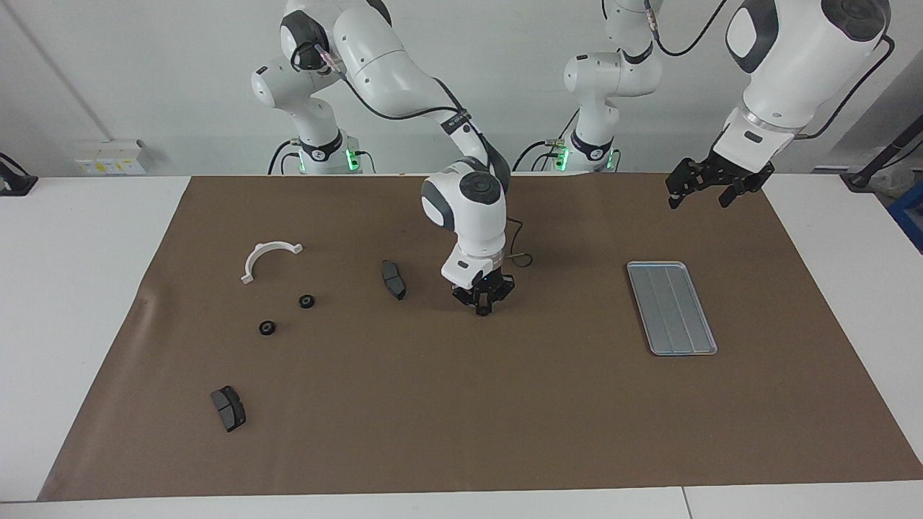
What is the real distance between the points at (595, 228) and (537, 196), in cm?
18.0
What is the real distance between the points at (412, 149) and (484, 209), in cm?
133.6
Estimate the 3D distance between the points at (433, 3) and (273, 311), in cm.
113.0
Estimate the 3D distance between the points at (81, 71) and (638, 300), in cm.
202.2
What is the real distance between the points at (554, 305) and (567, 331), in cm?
6.6
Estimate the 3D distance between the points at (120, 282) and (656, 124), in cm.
196.9
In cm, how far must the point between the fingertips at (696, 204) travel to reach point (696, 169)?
10.7
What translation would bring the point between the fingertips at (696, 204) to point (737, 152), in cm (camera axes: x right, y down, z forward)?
-5.1, -4.2, -19.5
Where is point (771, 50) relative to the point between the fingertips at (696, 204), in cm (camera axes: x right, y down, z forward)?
-2.9, -15.7, -22.8
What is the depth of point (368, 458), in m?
0.808
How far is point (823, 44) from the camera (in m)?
0.477
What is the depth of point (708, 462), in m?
0.817
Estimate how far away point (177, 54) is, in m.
1.560
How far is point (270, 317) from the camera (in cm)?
97.1
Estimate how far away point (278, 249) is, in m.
1.076
